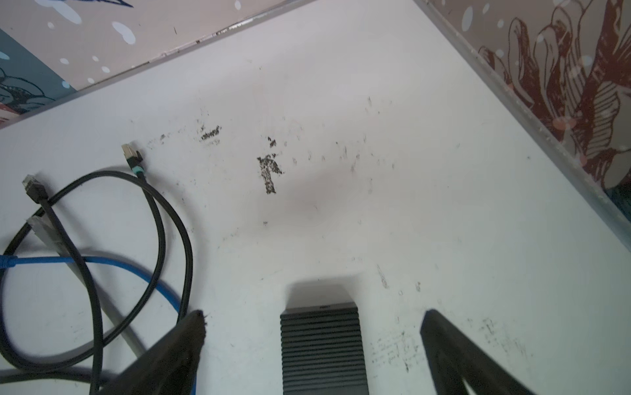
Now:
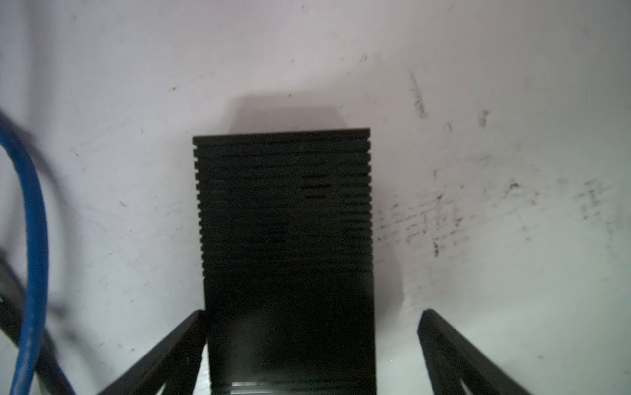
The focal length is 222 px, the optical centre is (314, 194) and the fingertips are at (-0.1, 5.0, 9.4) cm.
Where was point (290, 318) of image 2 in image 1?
out of view
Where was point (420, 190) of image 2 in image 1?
[391, 329]
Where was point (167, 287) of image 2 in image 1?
out of view
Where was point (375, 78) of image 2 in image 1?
[360, 269]
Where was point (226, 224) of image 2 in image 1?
[294, 359]
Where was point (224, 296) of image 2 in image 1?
out of view
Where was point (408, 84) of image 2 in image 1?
[376, 270]
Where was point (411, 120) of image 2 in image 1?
[381, 289]
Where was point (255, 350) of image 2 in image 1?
out of view
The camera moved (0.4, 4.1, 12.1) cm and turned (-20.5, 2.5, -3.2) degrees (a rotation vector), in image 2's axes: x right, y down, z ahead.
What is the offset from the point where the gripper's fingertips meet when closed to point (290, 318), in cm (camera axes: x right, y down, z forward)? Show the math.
In image 1: out of view, so can't triangulate
Depth by eye ≈ 8.6 cm
Right of the camera ≈ -0.9 cm
Down from the camera ≈ 4.5 cm
Offset = (right, down, depth) - fingertips = (-0.9, 4.5, 8.6) - (-0.1, 5.0, 9.4) = (-0.8, -0.5, -0.8) cm
Is that point where the fingertips would close? yes
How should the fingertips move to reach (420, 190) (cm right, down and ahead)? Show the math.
In image 1: (391, 329)
Lens distortion: small
With the camera's turn undone = (391, 329) rotated by (20.5, -2.5, 3.2) degrees = (366, 239)
Parallax in x = 366 - 420 = -54 px
Pixels from centre = 366 - 314 = 52 px
Depth = (focal length * move right - pixels from centre * move ahead) / parallax = (222 * 0.4 - 52 * 12.1) / (-54) = (88.8 - 629.2) / (-54) = -540.4 / (-54) = 10.0 cm
Right of the camera = (x - centre x) * depth / focal length = (420 - 314) * 10.0 / 222 = 4.8 cm
Down from the camera = (y - centre y) * depth / focal length = (190 - 194) * 10.0 / 222 = -0.2 cm
Offset = (right, down, depth) - fingertips = (4.8, -0.2, 10.0) - (-0.1, 5.0, 9.4) = (4.9, -5.2, 0.6) cm
Is that point where the fingertips would close? no
